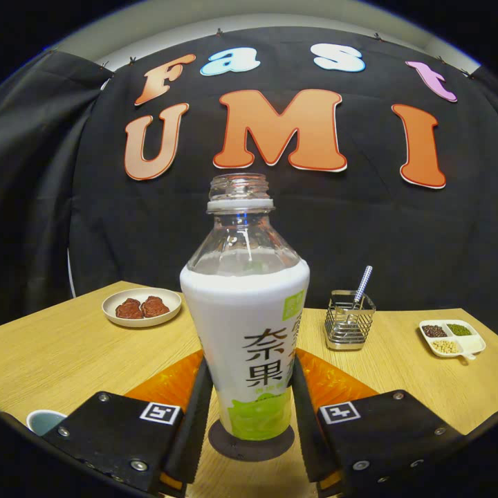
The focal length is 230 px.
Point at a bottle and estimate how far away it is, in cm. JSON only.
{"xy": [245, 272], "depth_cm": 8.3}
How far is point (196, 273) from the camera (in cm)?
8.7
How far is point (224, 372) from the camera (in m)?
0.099
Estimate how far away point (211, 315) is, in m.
0.086
